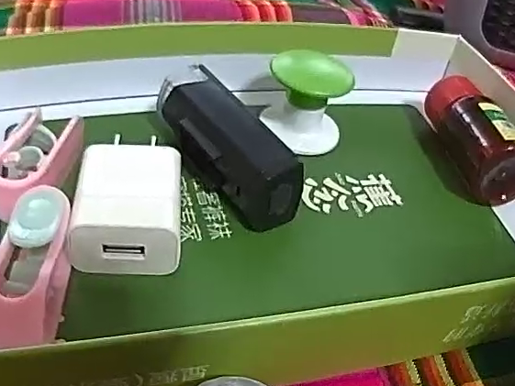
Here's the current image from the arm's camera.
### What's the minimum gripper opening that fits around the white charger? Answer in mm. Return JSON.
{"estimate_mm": 31}

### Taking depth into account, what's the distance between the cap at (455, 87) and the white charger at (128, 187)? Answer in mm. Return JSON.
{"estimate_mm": 147}

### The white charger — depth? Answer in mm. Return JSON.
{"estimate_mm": 166}

